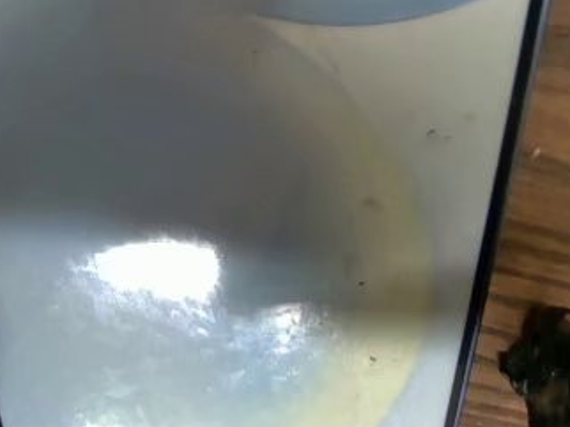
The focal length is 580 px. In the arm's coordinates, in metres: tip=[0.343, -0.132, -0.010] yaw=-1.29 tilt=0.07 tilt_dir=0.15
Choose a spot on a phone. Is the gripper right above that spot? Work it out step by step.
Phone: pixel (222, 9)
Going straight down, the gripper lands at: (224, 350)
Gap right in the image ~ -0.001 m
Gap up in the image ~ 0.055 m
Image right, in the arm's axes = (cos(yaw), sin(yaw)) = (cos(-1.29), sin(-1.29)) = (0.277, -0.961)
Image up, in the arm's axes = (-sin(yaw), cos(yaw)) = (0.961, 0.277)
Move = gap right * image right + gap up * image up = -0.001 * (0.277, -0.961) + 0.055 * (0.961, 0.277) = (0.053, 0.016) m
Goal = tip + move = (0.343, -0.132) + (0.053, 0.016) = (0.396, -0.116) m
Distance to move = sqrt(0.053**2 + 0.016**2) = 0.055 m
Lined up (within 0.02 m)? 0.055 >= 0.02, so no
